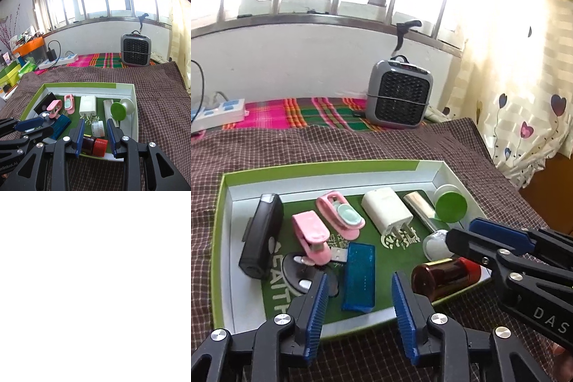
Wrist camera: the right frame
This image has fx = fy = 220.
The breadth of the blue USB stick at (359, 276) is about 2.2 cm.
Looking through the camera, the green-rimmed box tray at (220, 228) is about 13.8 cm away.
